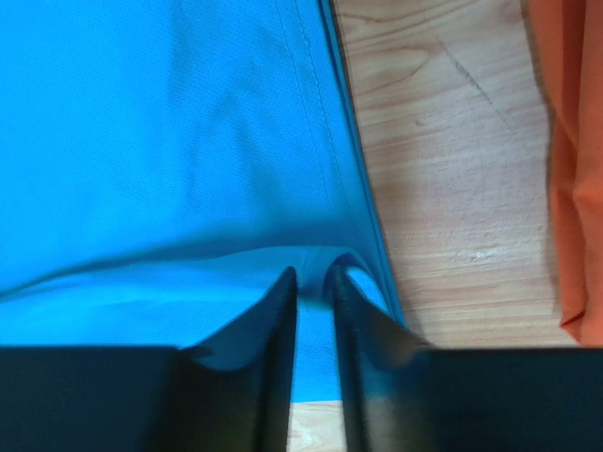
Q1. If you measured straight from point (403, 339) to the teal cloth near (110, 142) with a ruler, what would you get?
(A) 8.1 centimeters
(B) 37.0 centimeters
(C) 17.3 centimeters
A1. C

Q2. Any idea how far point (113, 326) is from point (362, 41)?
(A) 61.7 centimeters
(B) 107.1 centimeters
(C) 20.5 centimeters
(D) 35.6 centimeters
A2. C

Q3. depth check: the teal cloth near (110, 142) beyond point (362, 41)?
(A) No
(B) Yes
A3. B

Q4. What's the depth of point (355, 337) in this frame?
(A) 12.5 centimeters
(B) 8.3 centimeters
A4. B

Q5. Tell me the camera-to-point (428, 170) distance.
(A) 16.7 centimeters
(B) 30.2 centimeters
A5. A

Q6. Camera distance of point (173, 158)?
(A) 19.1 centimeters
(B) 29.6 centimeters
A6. A

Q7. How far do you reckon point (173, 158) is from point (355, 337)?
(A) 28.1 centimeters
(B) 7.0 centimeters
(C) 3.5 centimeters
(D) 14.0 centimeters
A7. D

